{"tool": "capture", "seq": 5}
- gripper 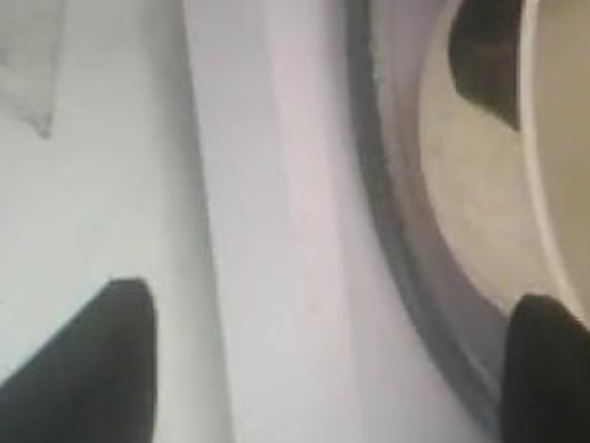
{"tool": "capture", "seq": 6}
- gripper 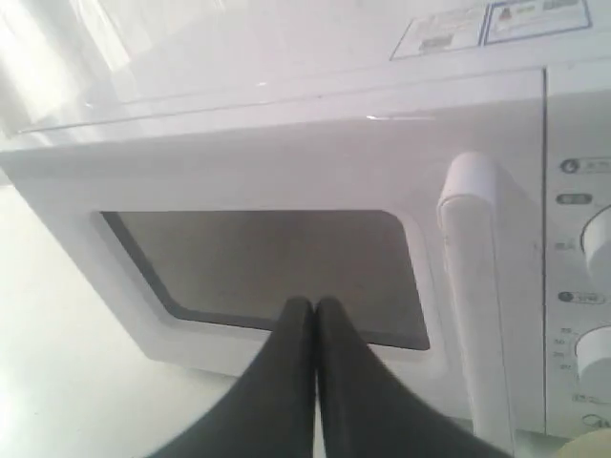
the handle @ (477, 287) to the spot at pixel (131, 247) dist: 0.271 m
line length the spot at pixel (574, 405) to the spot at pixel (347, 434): 0.255 m
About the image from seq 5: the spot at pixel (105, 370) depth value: 0.100 m
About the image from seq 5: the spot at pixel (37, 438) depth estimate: 0.087 m
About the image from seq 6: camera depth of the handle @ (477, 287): 0.202 m
